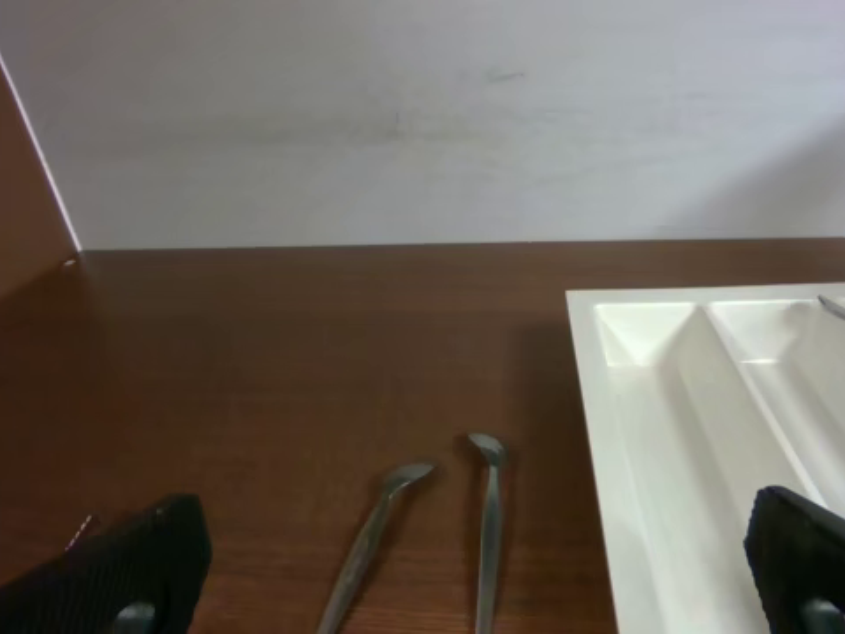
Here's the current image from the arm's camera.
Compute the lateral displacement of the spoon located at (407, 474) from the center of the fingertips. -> Laterally, the spoon located at (407, 474) lies away from the gripper tips by 44mm to the left.
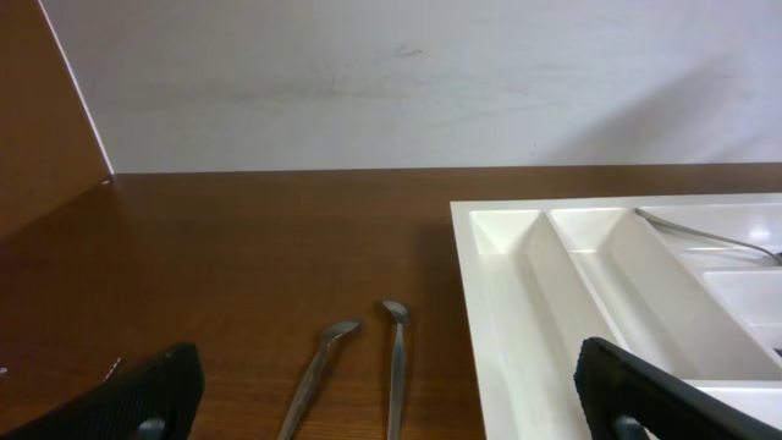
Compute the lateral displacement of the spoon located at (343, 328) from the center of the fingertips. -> Laterally, the spoon located at (343, 328) lies away from the gripper tips by 41mm to the left.
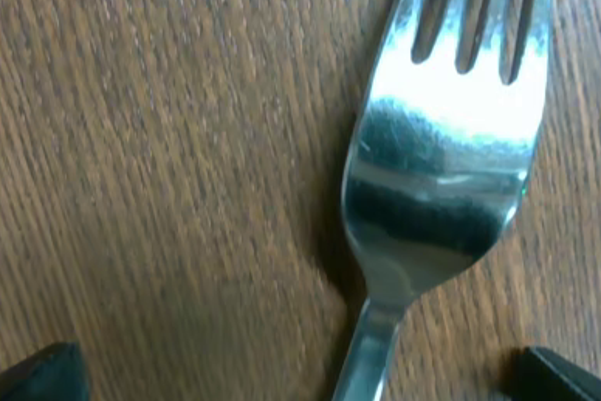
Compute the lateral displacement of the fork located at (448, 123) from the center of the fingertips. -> Laterally, the fork located at (448, 123) lies away from the gripper tips by 23mm to the right.
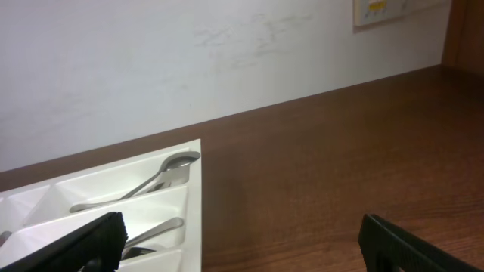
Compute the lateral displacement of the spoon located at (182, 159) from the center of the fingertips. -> Laterally, the spoon located at (182, 159) lies away from the gripper tips by 93mm to the left.
